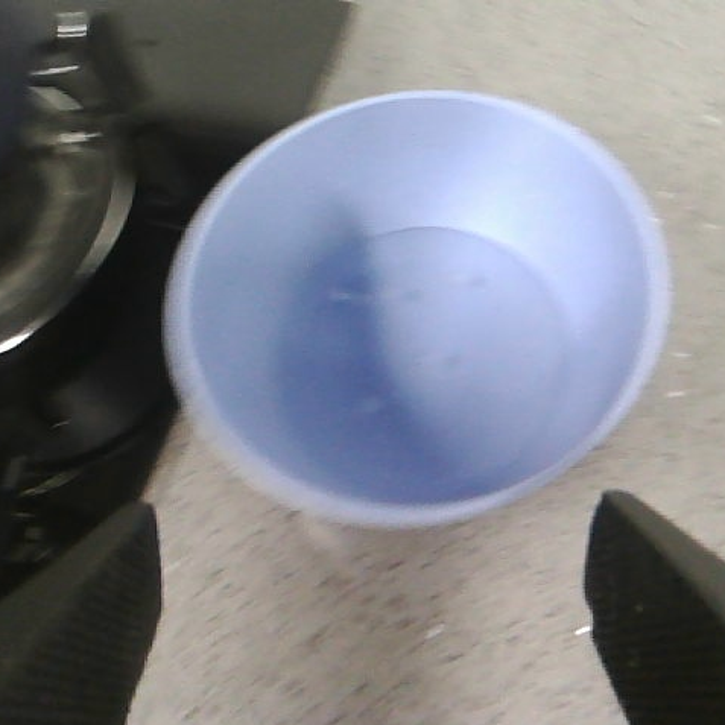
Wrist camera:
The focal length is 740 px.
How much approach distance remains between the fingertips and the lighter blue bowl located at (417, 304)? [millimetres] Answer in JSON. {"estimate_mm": 183}
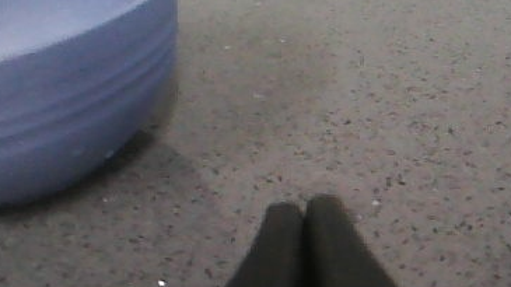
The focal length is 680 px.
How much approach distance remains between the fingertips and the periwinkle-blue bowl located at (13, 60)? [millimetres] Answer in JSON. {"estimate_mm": 91}
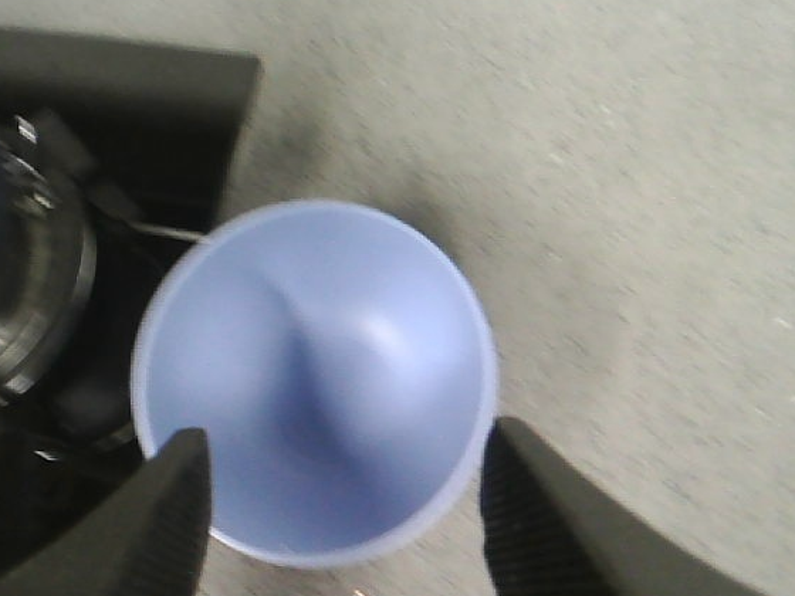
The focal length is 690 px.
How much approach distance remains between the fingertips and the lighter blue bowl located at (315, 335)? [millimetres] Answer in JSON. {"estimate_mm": 224}
